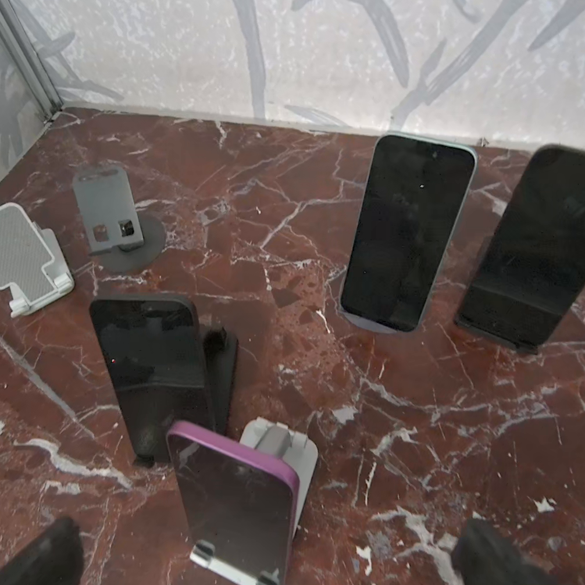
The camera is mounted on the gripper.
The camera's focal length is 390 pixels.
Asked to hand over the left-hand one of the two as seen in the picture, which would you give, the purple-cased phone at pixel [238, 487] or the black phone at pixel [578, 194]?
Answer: the purple-cased phone
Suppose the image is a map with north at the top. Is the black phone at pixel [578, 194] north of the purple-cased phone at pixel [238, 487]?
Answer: yes
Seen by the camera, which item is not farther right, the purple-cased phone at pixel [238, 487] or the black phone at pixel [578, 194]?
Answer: the purple-cased phone
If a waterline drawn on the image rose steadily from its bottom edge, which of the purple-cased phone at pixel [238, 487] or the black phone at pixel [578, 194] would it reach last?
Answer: the black phone
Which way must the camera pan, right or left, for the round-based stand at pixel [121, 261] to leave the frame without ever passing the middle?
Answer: right
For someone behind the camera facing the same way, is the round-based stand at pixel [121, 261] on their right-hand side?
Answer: no
